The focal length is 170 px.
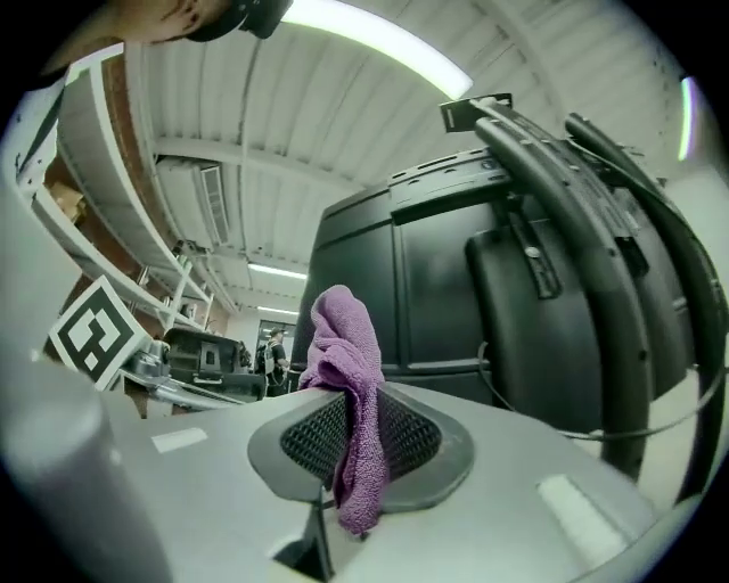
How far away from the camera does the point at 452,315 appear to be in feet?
0.784

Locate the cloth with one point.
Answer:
(366, 423)

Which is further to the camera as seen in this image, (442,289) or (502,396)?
(442,289)

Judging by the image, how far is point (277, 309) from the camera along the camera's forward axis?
4.028 m

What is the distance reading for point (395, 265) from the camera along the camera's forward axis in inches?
12.77

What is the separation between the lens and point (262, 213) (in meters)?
2.015

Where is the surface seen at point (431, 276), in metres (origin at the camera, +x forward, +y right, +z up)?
(0.282, 0.114, 0.028)

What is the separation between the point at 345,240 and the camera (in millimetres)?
433

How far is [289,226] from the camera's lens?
89.83 inches

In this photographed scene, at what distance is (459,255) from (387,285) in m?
0.138

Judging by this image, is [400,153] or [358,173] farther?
[358,173]

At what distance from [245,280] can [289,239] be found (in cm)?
204.6

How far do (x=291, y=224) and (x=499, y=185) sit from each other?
2.562m

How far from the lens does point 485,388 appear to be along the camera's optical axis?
0.171 metres

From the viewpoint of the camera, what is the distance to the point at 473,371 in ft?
0.623

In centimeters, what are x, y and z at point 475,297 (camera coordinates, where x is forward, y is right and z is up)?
(23.0, 16.5, -0.8)

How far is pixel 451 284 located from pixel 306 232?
2.561m

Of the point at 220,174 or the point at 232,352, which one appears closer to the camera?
the point at 232,352
